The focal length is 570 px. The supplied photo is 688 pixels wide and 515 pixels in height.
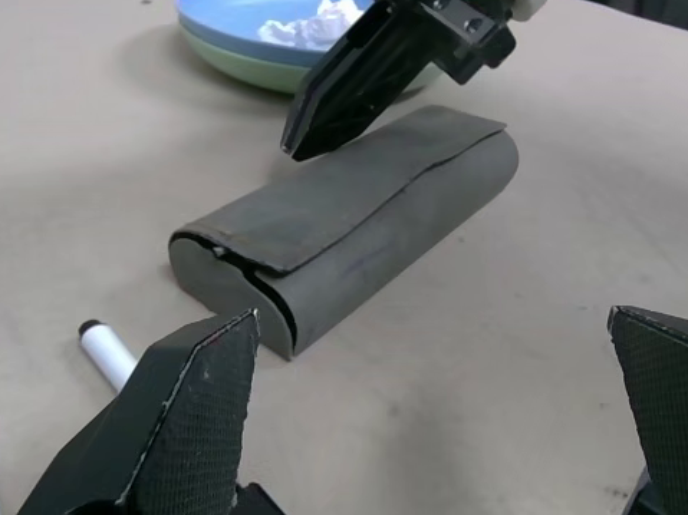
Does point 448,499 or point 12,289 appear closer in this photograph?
point 448,499

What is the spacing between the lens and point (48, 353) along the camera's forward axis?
0.174m

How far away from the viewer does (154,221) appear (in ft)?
0.751

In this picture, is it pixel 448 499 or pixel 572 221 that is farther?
pixel 572 221

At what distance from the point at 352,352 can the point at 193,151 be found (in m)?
0.145

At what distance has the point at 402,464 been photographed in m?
0.148

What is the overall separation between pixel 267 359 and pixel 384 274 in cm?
5.2

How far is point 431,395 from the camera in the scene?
0.549 feet

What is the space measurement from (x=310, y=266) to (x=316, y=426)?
0.050 metres

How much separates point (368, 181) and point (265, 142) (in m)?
0.091

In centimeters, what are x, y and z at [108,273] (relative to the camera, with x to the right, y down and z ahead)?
(-8.2, 0.6, 20.4)

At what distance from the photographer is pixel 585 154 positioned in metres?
0.307

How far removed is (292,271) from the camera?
0.570 feet

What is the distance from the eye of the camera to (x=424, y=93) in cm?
35.1

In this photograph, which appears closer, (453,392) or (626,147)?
(453,392)

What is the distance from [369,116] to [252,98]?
0.344 ft

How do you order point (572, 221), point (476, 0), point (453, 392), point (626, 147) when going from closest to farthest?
point (453, 392) → point (476, 0) → point (572, 221) → point (626, 147)

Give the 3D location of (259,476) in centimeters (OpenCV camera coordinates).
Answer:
(-2.2, 5.6, 14.3)

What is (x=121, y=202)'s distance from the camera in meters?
0.239

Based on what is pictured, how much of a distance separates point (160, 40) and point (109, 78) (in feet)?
0.224

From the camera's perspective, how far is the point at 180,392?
71 mm

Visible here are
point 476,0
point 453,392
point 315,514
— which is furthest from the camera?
point 476,0

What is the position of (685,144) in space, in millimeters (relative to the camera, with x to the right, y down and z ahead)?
(210, -70, 335)
